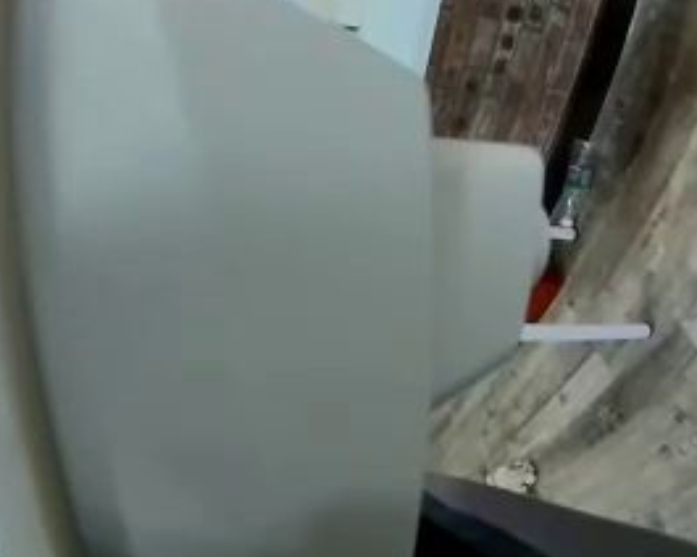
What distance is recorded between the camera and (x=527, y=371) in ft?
3.994

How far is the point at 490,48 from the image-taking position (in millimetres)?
837

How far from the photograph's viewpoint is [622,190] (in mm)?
901

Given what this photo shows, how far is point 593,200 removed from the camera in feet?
3.272

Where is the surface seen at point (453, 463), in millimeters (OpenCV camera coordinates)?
(449, 753, 1573)

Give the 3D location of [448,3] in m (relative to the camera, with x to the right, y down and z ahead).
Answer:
(0.236, -0.581, 0.762)

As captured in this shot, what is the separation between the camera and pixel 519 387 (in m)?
1.248

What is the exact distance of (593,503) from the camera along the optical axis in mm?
884

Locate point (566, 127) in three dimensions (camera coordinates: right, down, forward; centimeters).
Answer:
(58.0, -38.4, 97.7)

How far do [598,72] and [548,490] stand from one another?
1.105 meters

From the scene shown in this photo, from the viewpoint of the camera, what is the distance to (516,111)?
0.945 meters

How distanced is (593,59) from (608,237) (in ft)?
1.428

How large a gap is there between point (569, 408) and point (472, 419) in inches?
20.08

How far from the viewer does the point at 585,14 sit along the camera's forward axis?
80.2 cm

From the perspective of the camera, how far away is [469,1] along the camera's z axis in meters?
0.762
